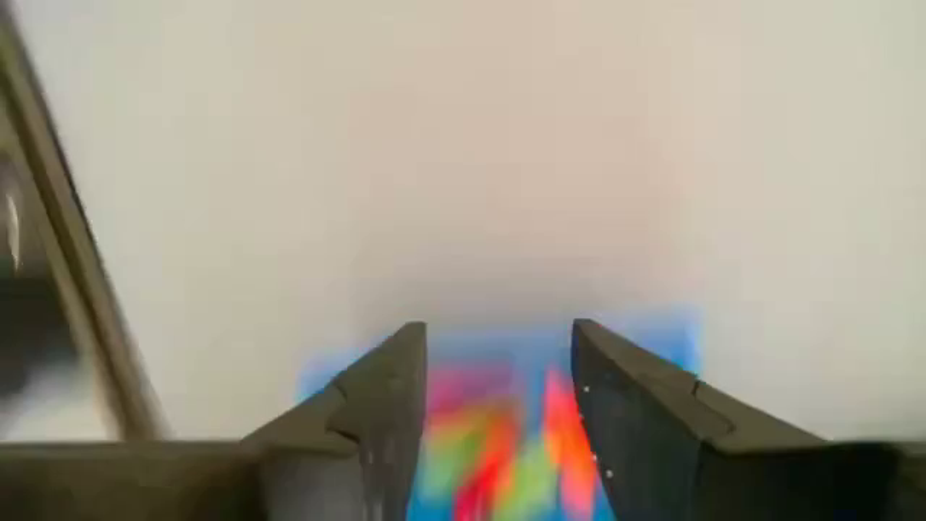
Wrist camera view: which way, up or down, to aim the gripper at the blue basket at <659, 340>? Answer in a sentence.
To face the blue basket at <659, 340> head-on, the arm should shift in its camera frame down.
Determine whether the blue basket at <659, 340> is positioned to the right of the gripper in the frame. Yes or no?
yes
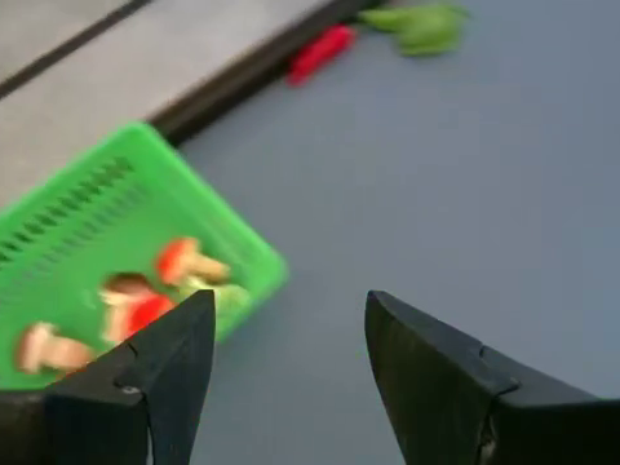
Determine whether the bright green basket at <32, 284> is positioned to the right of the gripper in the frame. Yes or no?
no
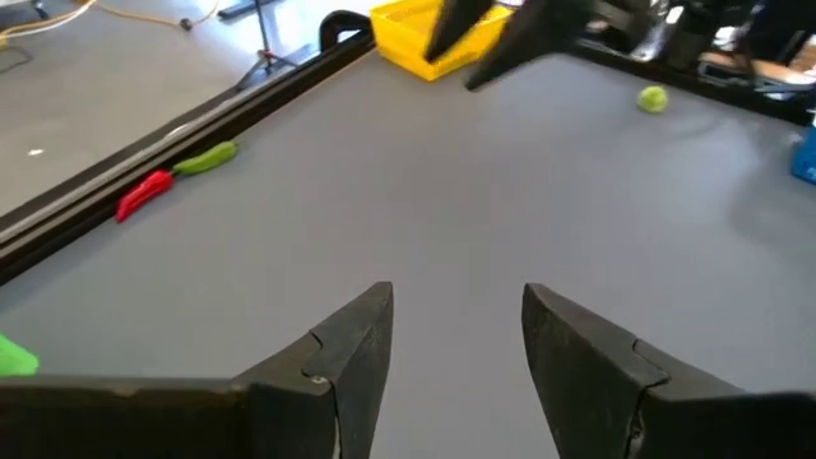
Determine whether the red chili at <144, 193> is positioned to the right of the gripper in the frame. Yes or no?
no
